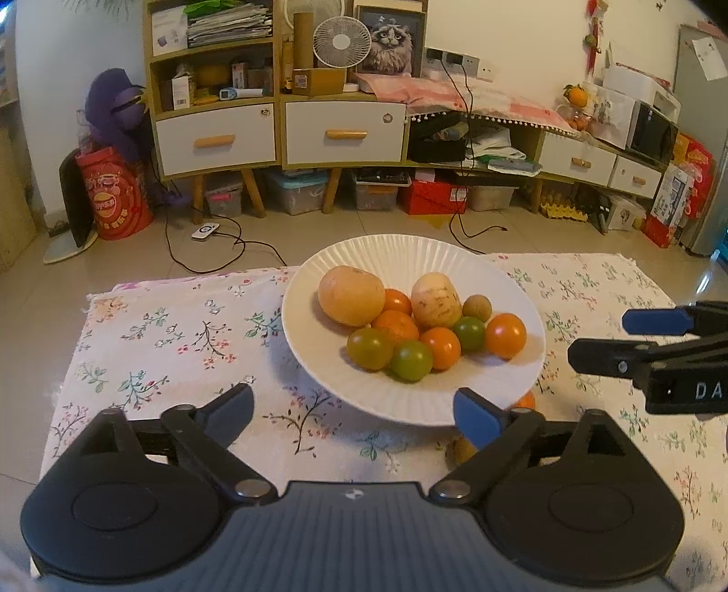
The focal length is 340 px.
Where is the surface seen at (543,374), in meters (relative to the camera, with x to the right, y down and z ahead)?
(0.166, 0.055, 0.261)

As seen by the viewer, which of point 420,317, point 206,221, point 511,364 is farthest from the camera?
point 206,221

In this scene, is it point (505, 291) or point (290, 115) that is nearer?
point (505, 291)

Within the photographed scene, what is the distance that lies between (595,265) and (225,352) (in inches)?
19.53

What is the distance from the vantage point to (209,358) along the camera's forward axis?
25.3cm

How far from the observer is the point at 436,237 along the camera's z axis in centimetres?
105.5

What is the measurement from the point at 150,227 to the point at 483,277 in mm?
1171

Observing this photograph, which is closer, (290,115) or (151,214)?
(290,115)

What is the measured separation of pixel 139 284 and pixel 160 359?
0.416 feet

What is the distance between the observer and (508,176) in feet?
3.636

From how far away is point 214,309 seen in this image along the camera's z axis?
303 mm

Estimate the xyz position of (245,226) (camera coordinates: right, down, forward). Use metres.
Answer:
(-0.354, -0.280, 1.049)

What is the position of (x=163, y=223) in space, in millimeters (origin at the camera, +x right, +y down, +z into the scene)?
(-687, -317, 1061)

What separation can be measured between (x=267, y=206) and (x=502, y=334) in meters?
1.057

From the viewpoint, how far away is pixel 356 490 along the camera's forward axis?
61 millimetres

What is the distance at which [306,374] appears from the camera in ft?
0.836

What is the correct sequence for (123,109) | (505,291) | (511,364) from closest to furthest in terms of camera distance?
(511,364) → (505,291) → (123,109)

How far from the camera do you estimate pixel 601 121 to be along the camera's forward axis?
1.070 m

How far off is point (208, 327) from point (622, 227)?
6.096ft

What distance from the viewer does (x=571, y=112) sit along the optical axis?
1099 mm

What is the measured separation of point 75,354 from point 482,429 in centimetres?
34.2

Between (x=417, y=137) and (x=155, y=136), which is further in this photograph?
(x=417, y=137)

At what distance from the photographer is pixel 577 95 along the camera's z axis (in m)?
1.024
